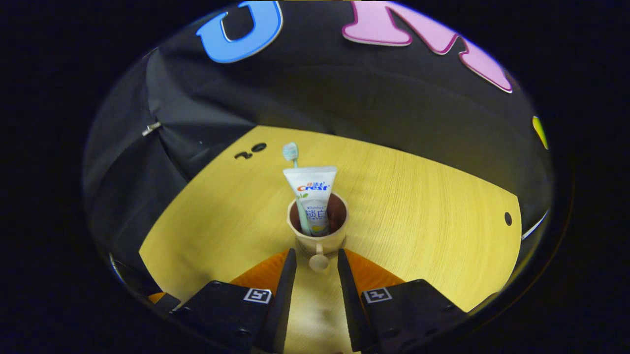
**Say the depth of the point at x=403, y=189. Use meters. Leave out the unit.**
0.321

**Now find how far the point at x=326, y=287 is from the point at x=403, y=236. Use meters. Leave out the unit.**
0.173

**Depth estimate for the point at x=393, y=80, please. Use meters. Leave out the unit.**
0.225

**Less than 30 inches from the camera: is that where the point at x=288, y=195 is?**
yes

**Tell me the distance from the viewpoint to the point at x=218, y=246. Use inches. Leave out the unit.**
10.5

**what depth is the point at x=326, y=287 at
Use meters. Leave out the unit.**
0.201

